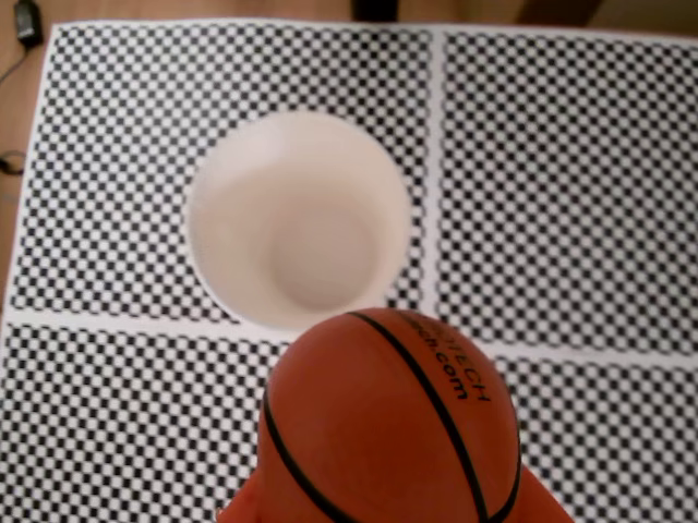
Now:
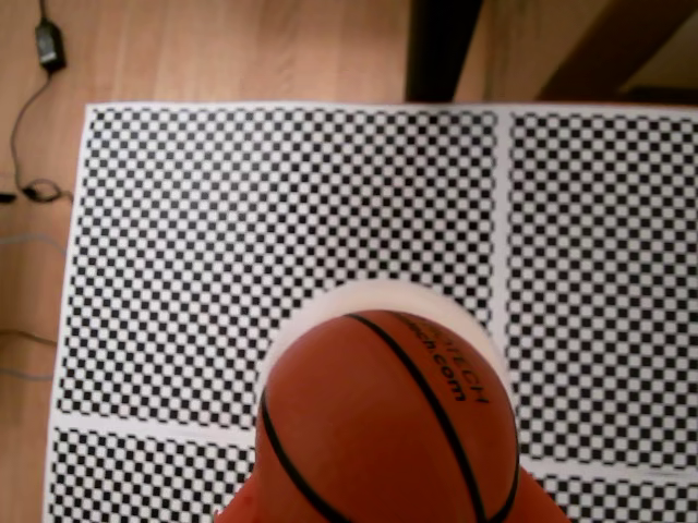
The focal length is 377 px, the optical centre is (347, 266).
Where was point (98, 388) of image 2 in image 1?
[52, 285]
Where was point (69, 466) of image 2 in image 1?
[20, 361]
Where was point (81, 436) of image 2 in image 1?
[33, 331]
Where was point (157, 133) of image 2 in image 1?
[117, 48]
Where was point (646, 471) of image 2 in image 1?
[567, 351]
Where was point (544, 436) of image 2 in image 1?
[471, 318]
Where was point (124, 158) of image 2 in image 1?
[85, 71]
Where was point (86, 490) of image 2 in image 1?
[37, 383]
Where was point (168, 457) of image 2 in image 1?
[119, 348]
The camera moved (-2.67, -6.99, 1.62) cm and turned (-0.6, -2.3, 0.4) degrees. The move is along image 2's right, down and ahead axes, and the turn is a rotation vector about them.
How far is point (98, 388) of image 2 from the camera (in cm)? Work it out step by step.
In image 1: (52, 285)
Lens distortion: small
Corrected for the turn = (52, 285) rotated by (0.6, 2.3, -0.4) degrees = (76, 282)
Disparity in y = 282 - 388 = -106 px
Pixels from centre = 282 - 266 = 16 px
Depth = (focal length · move down - pixels from centre · move ahead) / disparity = (377 · (-6.99) - 16 · 1.62) / (-106) = (-2635.23 - 25.92) / (-106) = -2661.15 / (-106) = 25.1 cm
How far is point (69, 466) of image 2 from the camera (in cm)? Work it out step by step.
In image 1: (20, 361)
Lens distortion: small
Corrected for the turn = (20, 361) rotated by (0.6, 2.3, -0.4) degrees = (47, 356)
Disparity in y = 356 - 466 = -110 px
Pixels from centre = 356 - 266 = 90 px
Depth = (focal length · move down - pixels from centre · move ahead) / disparity = (377 · (-6.99) - 90 · 1.62) / (-110) = (-2635.23 - 145.8) / (-110) = -2781.03 / (-110) = 25.3 cm
